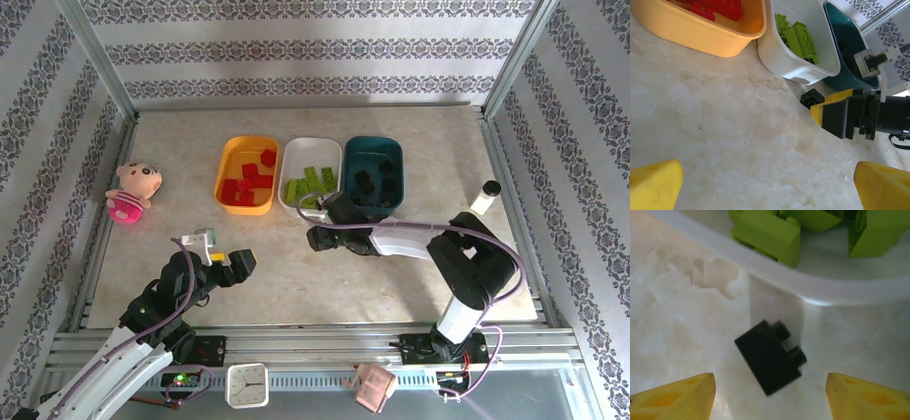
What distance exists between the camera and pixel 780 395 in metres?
0.107

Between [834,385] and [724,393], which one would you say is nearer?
[834,385]

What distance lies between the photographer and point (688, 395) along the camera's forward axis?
0.066 m

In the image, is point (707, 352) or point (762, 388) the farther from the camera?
point (707, 352)

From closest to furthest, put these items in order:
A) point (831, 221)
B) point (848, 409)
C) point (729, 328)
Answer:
point (848, 409) < point (831, 221) < point (729, 328)

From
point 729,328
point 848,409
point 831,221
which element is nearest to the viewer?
point 848,409

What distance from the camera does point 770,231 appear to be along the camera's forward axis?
3.40 inches

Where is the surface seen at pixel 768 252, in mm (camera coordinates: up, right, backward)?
(32, -1, -85)

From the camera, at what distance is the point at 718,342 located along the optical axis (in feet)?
0.392

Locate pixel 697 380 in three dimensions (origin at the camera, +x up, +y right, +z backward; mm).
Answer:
(-30, -34, -81)

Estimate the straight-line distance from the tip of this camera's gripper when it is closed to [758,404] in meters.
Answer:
0.027

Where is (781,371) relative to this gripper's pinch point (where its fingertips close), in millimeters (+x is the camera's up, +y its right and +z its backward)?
(10, 5, 15)

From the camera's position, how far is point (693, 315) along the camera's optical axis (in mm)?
126

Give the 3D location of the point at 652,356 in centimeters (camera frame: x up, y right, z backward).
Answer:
(-3.0, -8.8, -12.8)

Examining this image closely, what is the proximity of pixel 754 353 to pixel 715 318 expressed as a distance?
0.053 metres

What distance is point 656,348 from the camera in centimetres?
12.8

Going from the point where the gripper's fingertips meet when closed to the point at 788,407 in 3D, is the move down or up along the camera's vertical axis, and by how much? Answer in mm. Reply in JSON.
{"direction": "down", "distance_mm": 20}

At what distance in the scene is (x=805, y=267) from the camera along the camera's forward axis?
0.113m

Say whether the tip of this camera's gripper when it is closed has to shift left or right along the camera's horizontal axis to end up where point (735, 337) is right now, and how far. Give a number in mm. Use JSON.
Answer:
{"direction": "left", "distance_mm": 24}

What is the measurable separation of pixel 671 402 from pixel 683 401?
14 mm

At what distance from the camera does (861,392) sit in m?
0.069

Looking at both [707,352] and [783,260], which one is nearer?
[783,260]

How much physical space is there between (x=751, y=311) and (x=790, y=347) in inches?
1.42

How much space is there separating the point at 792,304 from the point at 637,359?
0.406 feet

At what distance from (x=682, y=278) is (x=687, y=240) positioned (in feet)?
0.107

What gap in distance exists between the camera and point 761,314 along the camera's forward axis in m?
0.116
